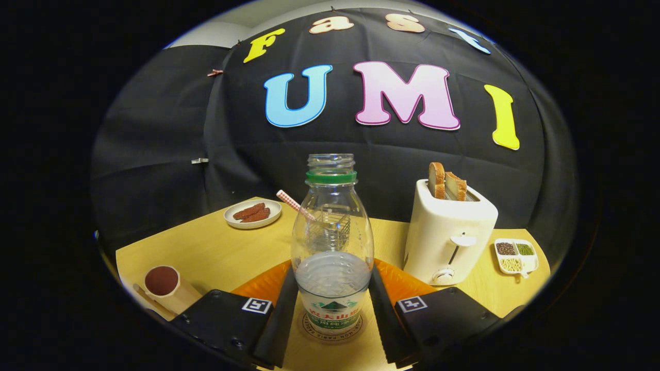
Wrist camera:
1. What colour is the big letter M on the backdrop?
The letter M is pink.
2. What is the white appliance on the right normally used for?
Toasting bread
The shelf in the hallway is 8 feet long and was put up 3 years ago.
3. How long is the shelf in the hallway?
The shelf in the hallway is 8 feet long.
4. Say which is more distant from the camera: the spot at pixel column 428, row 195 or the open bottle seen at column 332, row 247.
The spot at pixel column 428, row 195.
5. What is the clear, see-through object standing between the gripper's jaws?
A plastic bottle
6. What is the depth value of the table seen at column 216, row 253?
299 millimeters.
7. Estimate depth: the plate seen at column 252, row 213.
502 millimeters.
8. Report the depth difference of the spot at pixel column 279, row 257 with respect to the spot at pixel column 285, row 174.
-349 millimeters.
